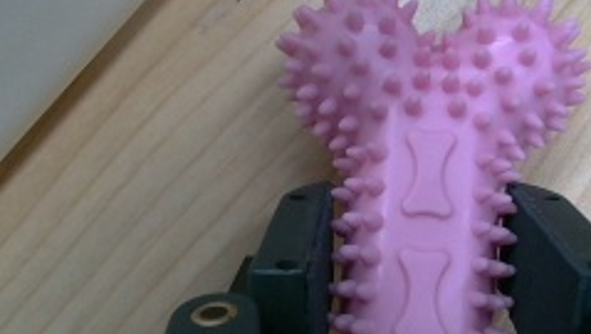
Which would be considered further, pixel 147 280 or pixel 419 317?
pixel 147 280

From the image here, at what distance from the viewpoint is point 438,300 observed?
0.07m

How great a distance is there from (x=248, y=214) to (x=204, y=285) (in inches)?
0.72

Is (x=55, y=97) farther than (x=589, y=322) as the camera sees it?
Yes

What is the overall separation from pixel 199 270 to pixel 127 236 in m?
0.02

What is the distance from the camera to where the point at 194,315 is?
2.75 inches

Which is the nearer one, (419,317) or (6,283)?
(419,317)

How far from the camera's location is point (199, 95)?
0.13 meters

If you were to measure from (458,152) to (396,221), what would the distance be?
14 millimetres

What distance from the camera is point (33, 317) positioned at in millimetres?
124

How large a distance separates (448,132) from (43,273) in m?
0.10

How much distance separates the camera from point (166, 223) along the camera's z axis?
124 millimetres

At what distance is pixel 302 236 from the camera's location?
0.257 ft

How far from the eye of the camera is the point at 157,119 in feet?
0.43

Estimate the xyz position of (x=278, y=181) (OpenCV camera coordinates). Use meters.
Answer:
(-0.003, 0.003, 0.121)

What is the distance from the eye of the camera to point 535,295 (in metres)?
0.07

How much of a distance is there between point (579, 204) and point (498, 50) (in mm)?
49

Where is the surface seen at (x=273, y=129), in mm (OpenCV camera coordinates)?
(-5, -8, 125)

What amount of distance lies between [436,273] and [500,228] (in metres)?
0.01

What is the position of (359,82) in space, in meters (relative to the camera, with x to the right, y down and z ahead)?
(0.010, -0.013, 0.081)

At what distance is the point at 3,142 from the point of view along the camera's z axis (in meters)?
0.12
